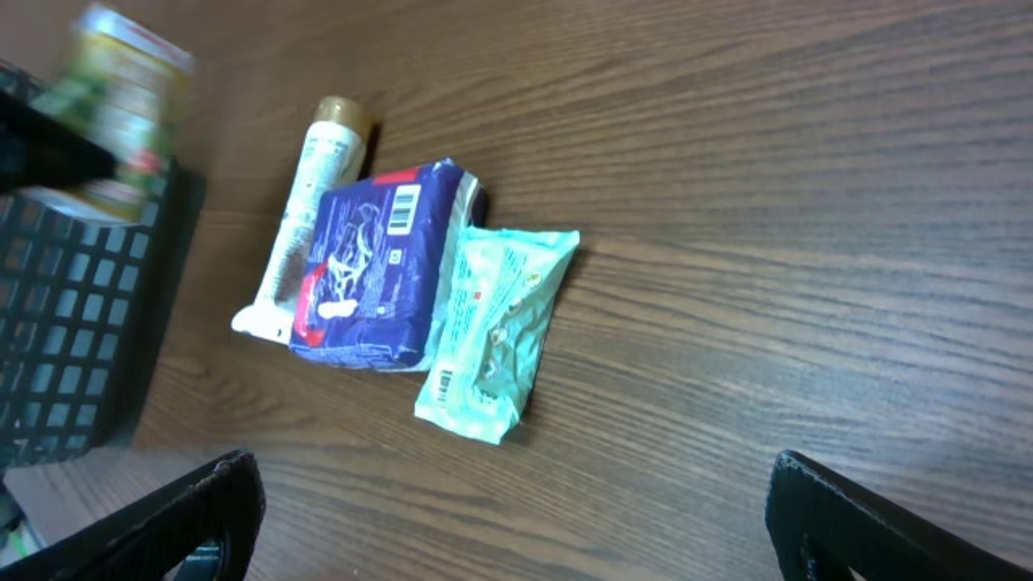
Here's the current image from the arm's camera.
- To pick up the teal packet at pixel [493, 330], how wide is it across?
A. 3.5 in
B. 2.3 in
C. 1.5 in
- B
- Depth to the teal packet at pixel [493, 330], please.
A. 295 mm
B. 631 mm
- A
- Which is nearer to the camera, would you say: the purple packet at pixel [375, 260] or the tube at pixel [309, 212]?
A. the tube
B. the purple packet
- B
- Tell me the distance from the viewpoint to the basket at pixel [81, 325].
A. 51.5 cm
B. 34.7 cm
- A
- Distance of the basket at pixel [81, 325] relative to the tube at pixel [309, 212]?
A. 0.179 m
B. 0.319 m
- B
